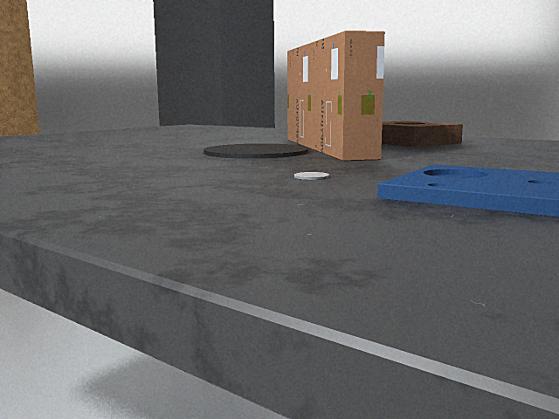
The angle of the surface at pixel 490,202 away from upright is 0°.
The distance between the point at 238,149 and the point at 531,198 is 31 cm.
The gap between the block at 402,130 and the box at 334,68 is 5 cm.
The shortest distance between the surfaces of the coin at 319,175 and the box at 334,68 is 8 cm.
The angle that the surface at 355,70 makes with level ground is 90°.
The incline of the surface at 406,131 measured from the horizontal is 90°.
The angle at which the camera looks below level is 12°.
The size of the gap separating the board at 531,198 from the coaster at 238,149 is 16 cm.
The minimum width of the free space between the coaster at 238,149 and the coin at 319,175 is 11 cm.
